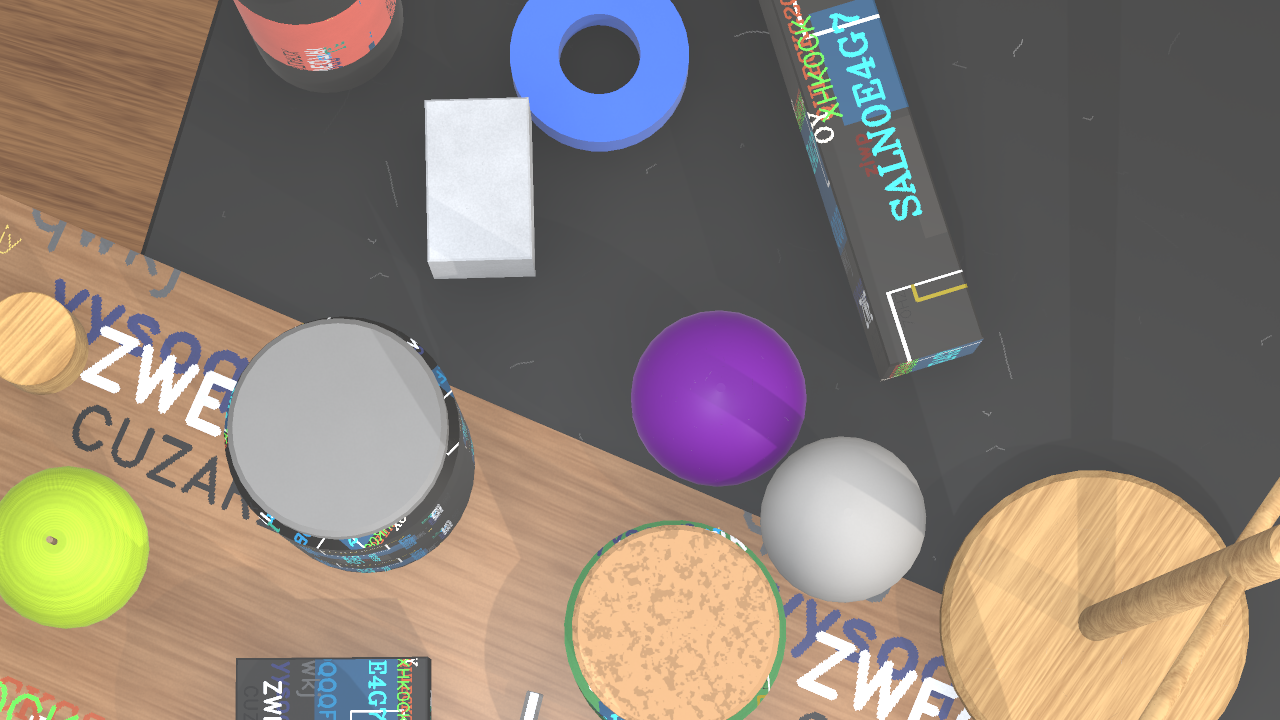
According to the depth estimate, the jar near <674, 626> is 115 cm from the camera.
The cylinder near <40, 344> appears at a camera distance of 126 cm.
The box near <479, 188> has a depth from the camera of 126 cm.
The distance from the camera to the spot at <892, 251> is 125 cm.
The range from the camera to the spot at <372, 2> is 121 cm.
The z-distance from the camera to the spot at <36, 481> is 124 cm.
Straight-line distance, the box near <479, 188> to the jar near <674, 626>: 20 cm.
